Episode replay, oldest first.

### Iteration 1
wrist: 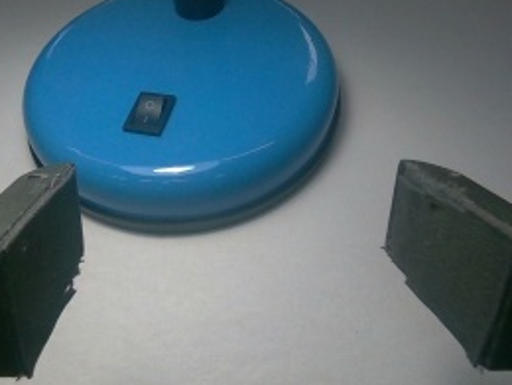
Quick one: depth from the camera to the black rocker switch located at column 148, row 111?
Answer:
Approx. 16.2 cm
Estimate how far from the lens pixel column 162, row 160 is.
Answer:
Approx. 15.4 cm
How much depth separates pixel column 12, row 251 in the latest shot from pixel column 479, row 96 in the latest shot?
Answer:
Approx. 14.5 cm
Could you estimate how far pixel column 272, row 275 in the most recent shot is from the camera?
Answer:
Approx. 15.6 cm

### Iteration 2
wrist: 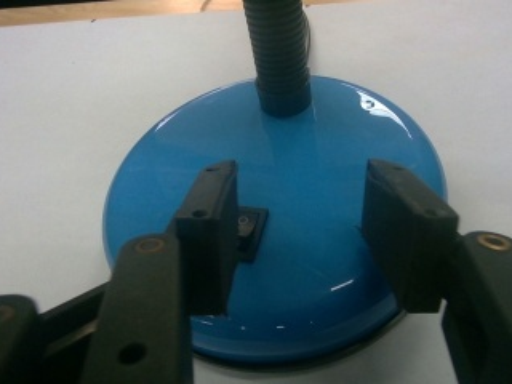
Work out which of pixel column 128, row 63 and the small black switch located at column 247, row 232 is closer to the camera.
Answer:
The small black switch located at column 247, row 232
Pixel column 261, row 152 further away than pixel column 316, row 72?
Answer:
No
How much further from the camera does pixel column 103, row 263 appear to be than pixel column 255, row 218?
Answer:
Approx. 3.5 cm

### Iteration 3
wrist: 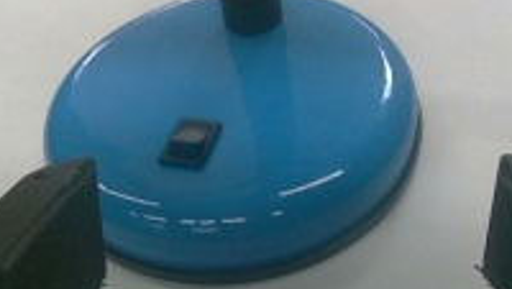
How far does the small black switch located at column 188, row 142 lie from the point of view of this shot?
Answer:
Approx. 18.2 cm
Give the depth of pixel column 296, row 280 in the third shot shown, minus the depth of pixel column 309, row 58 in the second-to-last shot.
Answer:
-5.9 cm
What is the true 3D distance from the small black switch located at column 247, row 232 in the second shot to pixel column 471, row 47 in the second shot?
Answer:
Approx. 20.2 cm
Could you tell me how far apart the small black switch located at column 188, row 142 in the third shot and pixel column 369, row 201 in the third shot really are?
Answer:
Approx. 6.2 cm
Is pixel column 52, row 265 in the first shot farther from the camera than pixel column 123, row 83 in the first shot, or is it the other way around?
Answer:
Pixel column 123, row 83 in the first shot
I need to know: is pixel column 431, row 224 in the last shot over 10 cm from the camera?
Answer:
Yes
